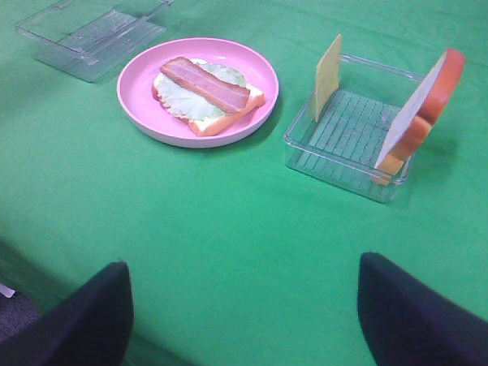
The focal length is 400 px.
does the plate located at (144, 111) fall within 0.2 m of gripper tips
Return JSON. -> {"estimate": false}
